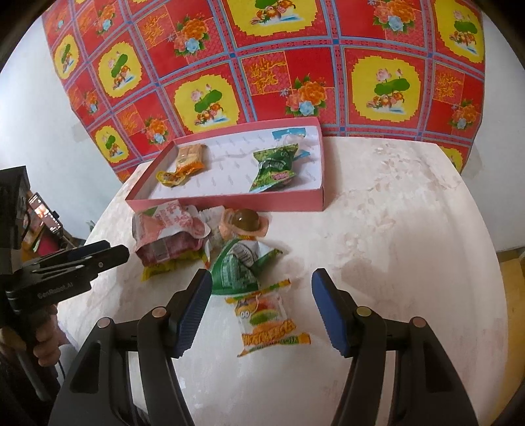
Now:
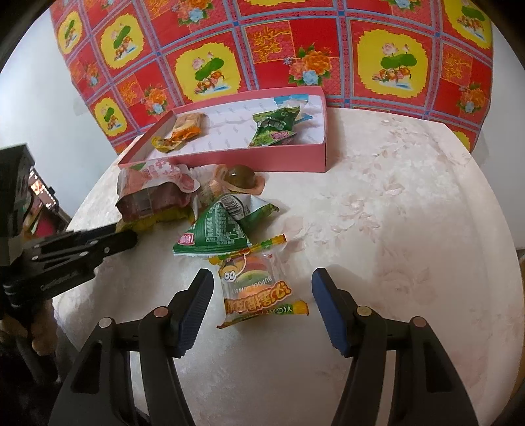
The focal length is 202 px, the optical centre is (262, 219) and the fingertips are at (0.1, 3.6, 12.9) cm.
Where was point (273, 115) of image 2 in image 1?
[273, 156]
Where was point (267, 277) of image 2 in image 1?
[276, 315]
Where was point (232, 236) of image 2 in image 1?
[245, 282]
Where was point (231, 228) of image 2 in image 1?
[244, 275]
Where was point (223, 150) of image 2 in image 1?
[229, 194]
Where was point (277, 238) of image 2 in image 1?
[283, 282]
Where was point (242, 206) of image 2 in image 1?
[251, 253]
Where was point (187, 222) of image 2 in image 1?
[200, 262]
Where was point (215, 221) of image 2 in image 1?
[230, 269]
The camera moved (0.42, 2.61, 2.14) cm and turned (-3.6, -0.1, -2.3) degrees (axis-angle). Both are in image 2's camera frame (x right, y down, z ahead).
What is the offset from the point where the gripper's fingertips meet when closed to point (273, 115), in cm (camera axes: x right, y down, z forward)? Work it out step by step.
Match in image 1: (273, 156)
Lens distortion: too large to triangulate
Depth ~ 19.7 cm
Right of the camera ~ 1.1 cm
Down from the camera ~ -11.2 cm
From the fingertips = (right, down, depth) - fingertips = (1.1, -11.2, 19.7) - (0.1, 3.6, 12.9) = (1.0, -14.8, 6.8) cm
Would closing now pinch that exact spot? no
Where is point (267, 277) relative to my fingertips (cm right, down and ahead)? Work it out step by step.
Match in image 1: (276, 315)
Lens distortion: too large to triangulate
Depth ~ 11.0 cm
Right of the camera = (x - centre x) * depth / focal length = (267 - 262) * 11.0 / 202 = 0.3 cm
Down from the camera = (y - centre y) * depth / focal length = (277 - 219) * 11.0 / 202 = 3.2 cm
From the fingertips = (right, down, depth) - fingertips = (0.3, 3.2, 11.0) - (0.1, 3.6, 12.9) = (0.2, -0.4, -1.9) cm
Would closing now pinch that exact spot? yes
